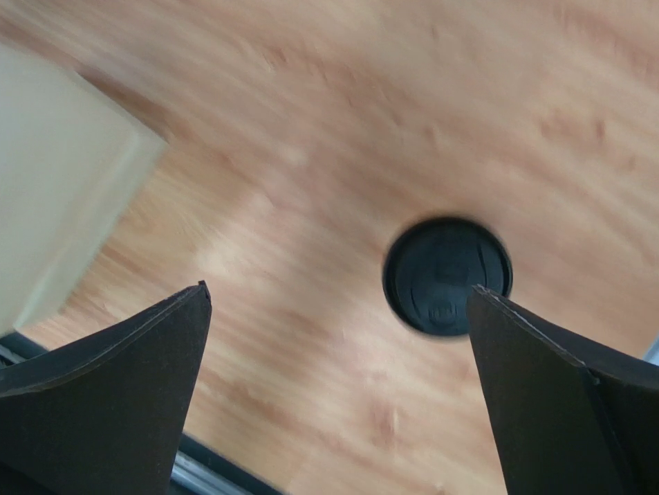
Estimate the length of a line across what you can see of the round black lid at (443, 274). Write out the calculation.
Physical size ~ 8.5 cm
Edge pixels: (398, 317), (490, 231)
Size in the image = sqrt((490 - 398)**2 + (317 - 231)**2) = 126 px
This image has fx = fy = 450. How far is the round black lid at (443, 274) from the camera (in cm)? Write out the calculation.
Distance = focal length * physical size / size in the image = 450 * 8.5 / 126 = 30.4 cm
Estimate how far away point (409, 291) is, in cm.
30.3
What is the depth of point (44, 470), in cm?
6.8
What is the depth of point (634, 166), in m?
0.374
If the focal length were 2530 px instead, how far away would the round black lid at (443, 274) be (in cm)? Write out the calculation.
Distance = focal length * physical size / size in the image = 2530 * 8.5 / 126 = 170.7 cm
